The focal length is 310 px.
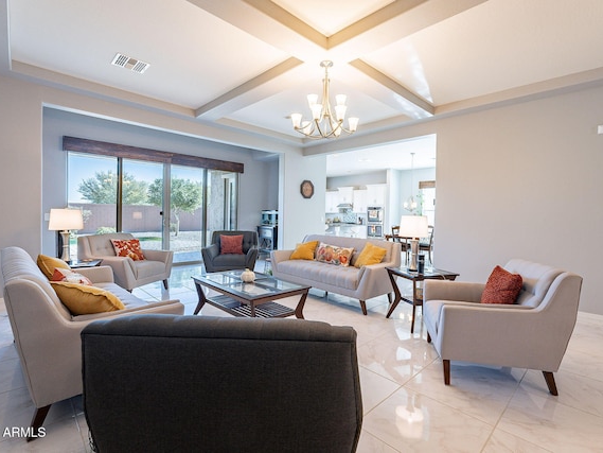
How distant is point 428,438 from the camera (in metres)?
1.65

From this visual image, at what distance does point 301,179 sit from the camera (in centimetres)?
712

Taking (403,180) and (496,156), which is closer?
(496,156)

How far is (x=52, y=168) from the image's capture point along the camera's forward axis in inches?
200

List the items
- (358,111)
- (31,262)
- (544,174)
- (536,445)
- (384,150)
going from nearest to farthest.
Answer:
(536,445)
(31,262)
(544,174)
(358,111)
(384,150)

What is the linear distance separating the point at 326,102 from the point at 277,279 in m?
2.04

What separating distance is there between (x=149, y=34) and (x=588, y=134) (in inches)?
190

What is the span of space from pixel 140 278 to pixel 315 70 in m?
3.36

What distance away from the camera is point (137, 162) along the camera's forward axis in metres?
6.06

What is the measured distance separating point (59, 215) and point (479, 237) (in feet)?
17.9

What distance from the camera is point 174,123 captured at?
501cm

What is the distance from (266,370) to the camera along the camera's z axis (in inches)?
34.8

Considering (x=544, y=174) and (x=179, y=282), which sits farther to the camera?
(x=179, y=282)

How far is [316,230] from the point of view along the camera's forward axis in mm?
7599

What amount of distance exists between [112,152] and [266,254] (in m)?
4.03

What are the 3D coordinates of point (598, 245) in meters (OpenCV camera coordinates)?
(3.43, 0.22, 3.46)

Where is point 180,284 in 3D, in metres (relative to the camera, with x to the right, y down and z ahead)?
(-1.92, 0.93, 4.94)

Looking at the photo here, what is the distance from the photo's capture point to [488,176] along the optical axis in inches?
168

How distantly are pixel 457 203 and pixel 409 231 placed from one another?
1.57 m

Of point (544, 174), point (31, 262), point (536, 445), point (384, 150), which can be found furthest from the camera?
point (384, 150)

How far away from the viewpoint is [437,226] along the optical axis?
4782mm

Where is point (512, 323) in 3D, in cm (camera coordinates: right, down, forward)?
(141, 64, 201)
